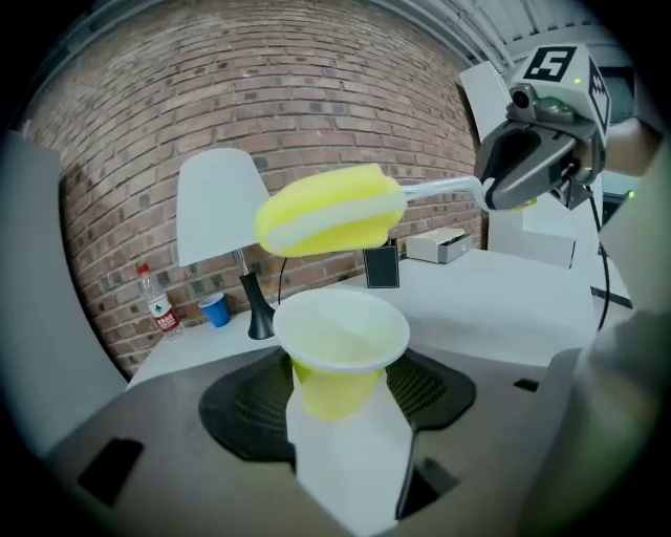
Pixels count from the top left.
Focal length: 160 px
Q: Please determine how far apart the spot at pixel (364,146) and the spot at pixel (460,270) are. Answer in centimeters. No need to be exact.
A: ~51 centimeters
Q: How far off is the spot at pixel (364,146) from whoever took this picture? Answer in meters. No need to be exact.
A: Approximately 0.47 meters.
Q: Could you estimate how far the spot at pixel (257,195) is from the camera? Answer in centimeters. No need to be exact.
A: Roughly 24 centimeters from the viewpoint.
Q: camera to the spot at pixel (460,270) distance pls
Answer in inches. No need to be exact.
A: That's 16 inches.
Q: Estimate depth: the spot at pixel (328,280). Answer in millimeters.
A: It's roughly 521 millimeters from the lens.
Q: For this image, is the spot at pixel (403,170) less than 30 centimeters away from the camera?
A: no
